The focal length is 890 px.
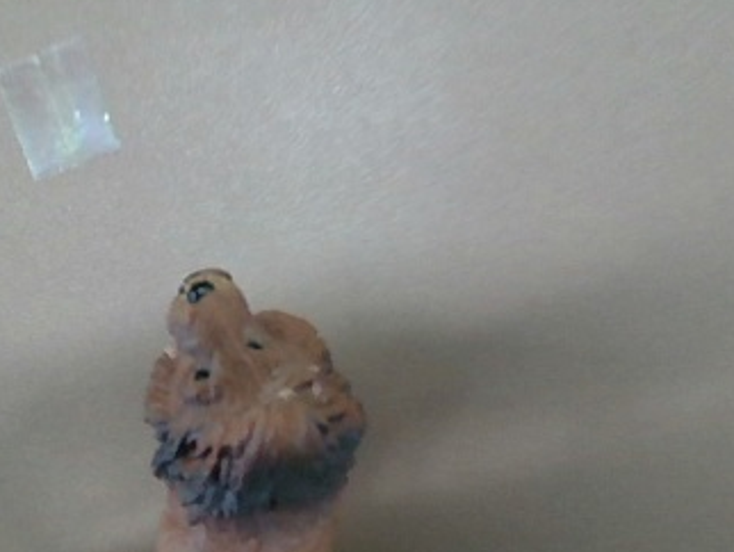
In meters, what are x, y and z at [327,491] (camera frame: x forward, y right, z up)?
(0.132, -0.006, -0.032)

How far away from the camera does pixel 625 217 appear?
0.743 ft

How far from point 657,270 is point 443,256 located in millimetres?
54

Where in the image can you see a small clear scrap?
(55, 108)

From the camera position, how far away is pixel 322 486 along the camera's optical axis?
13.0 cm

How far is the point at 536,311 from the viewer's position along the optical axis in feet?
0.743

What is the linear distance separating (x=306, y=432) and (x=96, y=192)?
0.386ft

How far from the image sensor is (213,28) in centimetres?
21.6

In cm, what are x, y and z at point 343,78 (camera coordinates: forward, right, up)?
(21.9, -0.6, 4.9)

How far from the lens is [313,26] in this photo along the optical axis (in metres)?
0.218

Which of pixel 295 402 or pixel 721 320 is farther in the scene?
pixel 721 320

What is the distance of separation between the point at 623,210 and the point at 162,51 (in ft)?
0.398

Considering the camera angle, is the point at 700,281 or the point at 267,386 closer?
the point at 267,386

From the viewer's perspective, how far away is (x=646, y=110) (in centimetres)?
22.5

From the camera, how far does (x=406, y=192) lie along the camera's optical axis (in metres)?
0.222

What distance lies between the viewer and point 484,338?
0.226 m

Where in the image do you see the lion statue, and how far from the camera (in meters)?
[245, 505], 0.127 meters

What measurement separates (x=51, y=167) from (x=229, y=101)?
47mm
